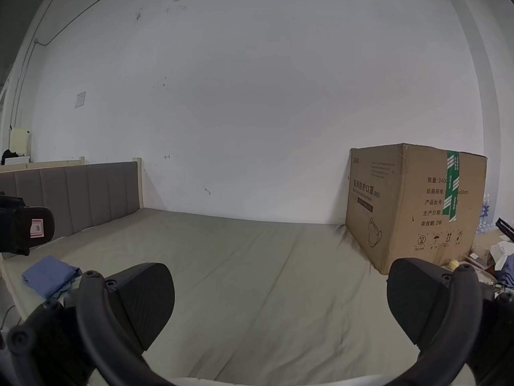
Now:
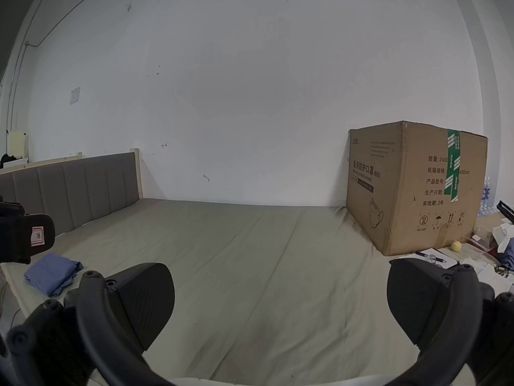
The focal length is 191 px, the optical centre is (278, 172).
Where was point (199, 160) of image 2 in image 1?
[201, 174]
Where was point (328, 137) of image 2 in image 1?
[330, 155]
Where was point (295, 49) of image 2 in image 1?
[299, 67]
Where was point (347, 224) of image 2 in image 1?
[346, 242]
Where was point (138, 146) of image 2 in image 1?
[141, 156]
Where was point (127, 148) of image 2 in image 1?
[130, 157]
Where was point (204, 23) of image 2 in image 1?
[212, 37]
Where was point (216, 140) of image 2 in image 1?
[219, 154]
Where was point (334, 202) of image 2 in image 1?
[333, 220]
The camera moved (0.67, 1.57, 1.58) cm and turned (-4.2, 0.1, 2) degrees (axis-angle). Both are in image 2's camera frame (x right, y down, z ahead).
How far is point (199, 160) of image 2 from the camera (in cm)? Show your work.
Match in image 1: (201, 174)
Lens distortion: small
With the camera's turn undone = (201, 174) rotated by (4.2, -0.1, -2) degrees = (200, 163)
Disparity in y = 163 - 160 = 3 px, too small to triangulate
Depth by eye ≈ 120.3 cm
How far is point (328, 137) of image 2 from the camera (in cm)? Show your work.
Match in image 1: (330, 155)
Lens distortion: small
With the camera's turn undone = (330, 155) rotated by (4.2, -0.1, -2) degrees = (329, 139)
Disparity in y = 139 - 137 = 2 px, too small to triangulate
Depth by eye ≈ 115.2 cm
